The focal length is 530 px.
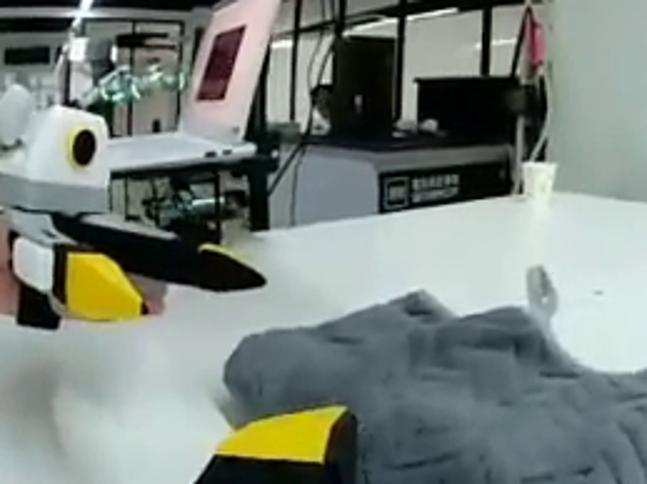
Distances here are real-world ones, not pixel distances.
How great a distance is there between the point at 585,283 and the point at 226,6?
0.728 m

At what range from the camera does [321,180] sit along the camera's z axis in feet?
8.403

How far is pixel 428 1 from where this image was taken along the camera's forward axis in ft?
13.416

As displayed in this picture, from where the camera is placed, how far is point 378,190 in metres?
2.310

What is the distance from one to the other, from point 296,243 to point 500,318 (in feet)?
1.569

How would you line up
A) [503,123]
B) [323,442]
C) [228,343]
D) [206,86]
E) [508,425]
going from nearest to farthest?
1. [323,442]
2. [508,425]
3. [228,343]
4. [206,86]
5. [503,123]

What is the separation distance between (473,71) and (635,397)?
3.940 meters

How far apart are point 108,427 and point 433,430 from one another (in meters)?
0.209

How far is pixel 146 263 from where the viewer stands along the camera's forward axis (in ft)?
1.112

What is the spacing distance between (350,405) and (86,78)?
243.63 inches

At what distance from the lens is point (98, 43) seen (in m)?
5.455

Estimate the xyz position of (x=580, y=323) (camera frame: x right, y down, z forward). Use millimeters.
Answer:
(220, 76, 419)

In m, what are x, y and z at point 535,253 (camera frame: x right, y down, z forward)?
(0.272, 0.017, 0.643)

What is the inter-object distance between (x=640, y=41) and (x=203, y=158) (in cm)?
242.0

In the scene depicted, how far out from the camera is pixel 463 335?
0.278m

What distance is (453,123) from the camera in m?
3.034

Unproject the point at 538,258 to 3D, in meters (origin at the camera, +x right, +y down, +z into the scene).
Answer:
(0.263, 0.023, 0.614)

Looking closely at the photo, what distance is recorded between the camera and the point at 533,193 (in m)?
0.951

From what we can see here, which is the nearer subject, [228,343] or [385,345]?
[385,345]

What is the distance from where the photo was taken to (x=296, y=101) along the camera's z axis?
5463 mm

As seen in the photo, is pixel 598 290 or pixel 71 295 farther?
pixel 598 290

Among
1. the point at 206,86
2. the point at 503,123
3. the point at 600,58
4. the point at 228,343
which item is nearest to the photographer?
the point at 228,343

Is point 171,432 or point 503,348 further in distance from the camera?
point 171,432
